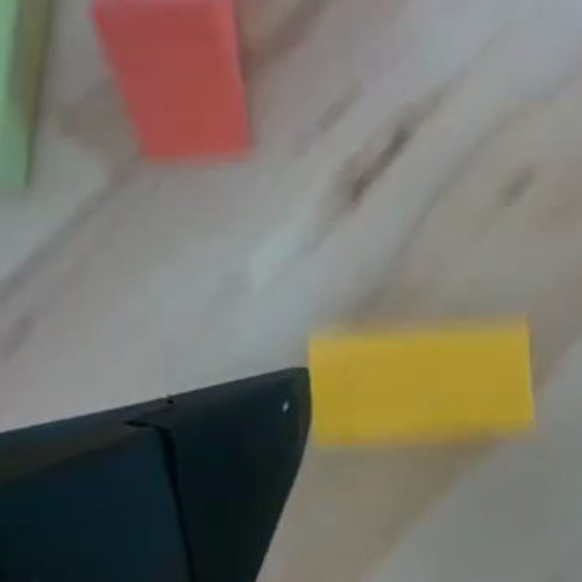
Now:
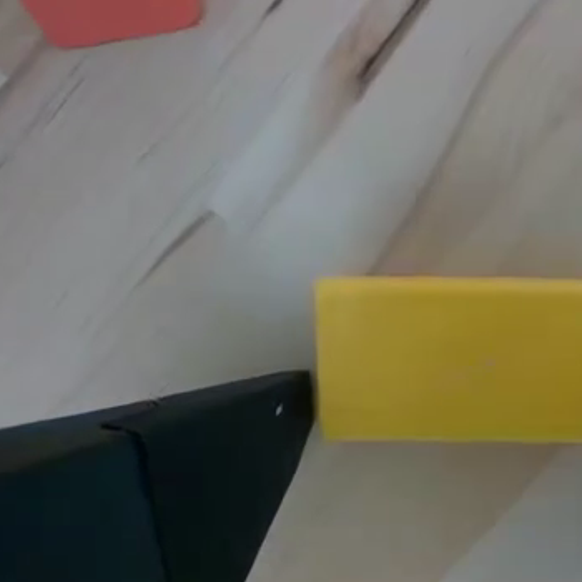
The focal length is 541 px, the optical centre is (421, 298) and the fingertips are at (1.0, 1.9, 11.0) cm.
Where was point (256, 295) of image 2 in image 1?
[267, 332]
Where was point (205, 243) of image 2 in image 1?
[235, 297]
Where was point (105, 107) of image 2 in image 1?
[180, 203]
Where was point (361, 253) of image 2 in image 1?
[340, 308]
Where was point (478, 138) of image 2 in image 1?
[425, 238]
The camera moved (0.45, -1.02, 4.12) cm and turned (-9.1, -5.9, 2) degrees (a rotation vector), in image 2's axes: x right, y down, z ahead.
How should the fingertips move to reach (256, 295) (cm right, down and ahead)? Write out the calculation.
Same point in image 1: (267, 332)
Lens distortion: small
With the camera's turn undone = (267, 332) rotated by (9.1, 5.9, -2) degrees = (325, 250)
Parallax in x = 325 - 256 = 69 px
Pixels from centre = 325 - 421 = -96 px
Depth = (focal length * move right - pixels from centre * move ahead) / parallax = (541 * 0.45 - (-96) * 4.12) / 69 = (243.45 - (-395.52)) / 69 = 638.97 / 69 = 9.3 cm
Right of the camera = (x - centre x) * depth / focal length = (256 - 421) * 9.3 / 541 = -2.8 cm
Down from the camera = (y - centre y) * depth / focal length = (295 - 298) * 9.3 / 541 = -0.1 cm
Offset = (right, down, depth) - fingertips = (-2.8, -0.1, 9.3) - (1.0, 1.9, 11.0) = (-3.8, -2.0, -1.7) cm
Between the fingers? no
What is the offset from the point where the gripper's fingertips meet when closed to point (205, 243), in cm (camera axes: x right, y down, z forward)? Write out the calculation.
Same point in image 1: (235, 297)
Lens distortion: small
With the camera's turn undone = (235, 297) rotated by (9.1, 5.9, -2) degrees = (292, 217)
Parallax in x = 292 - 205 = 87 px
Pixels from centre = 292 - 421 = -129 px
Depth = (focal length * move right - pixels from centre * move ahead) / parallax = (541 * 0.45 - (-129) * 4.12) / 87 = (243.45 - (-531.48)) / 87 = 774.93 / 87 = 8.9 cm
Right of the camera = (x - centre x) * depth / focal length = (205 - 421) * 8.9 / 541 = -3.6 cm
Down from the camera = (y - centre y) * depth / focal length = (243 - 298) * 8.9 / 541 = -0.9 cm
Offset = (right, down, depth) - fingertips = (-3.6, -0.9, 8.9) - (1.0, 1.9, 11.0) = (-4.6, -2.8, -2.1) cm
Between the fingers? no
